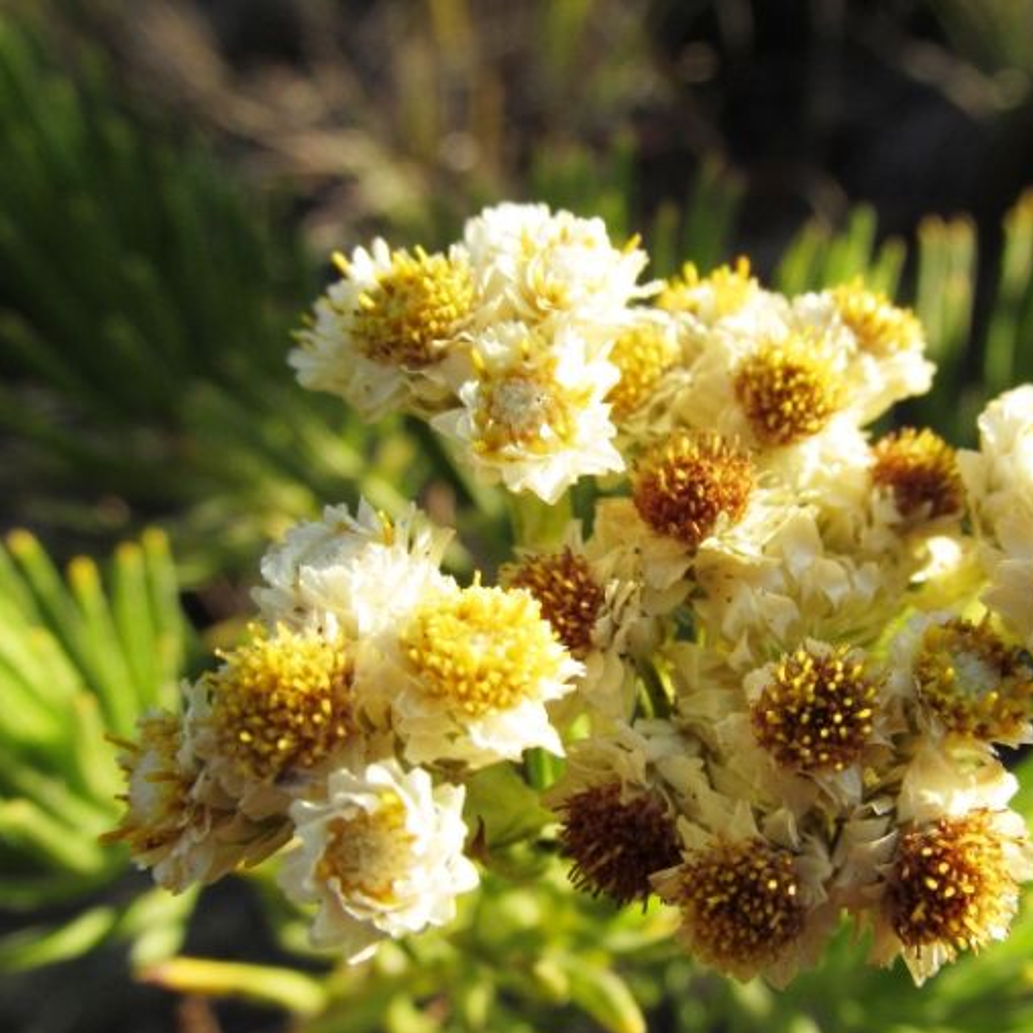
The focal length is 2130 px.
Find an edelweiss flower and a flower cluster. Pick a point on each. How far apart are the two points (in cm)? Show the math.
Edelweiss flower: pixel (952, 866), depth ≈ 10.6 cm
Flower cluster: pixel (695, 606), depth ≈ 11.6 cm
Difference in the image plane ≈ 1.8 cm
Depth difference = 11.6 − 10.6 = 1.0 cm
Total distance = √(difference in the image plane² + depth difference²) = √(1.8² + 1.0²) = 2.1 cm
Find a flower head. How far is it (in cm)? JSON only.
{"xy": [379, 856], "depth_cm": 10.2}
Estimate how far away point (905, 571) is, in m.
0.118
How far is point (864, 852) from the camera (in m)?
0.108
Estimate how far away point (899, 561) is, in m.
0.118
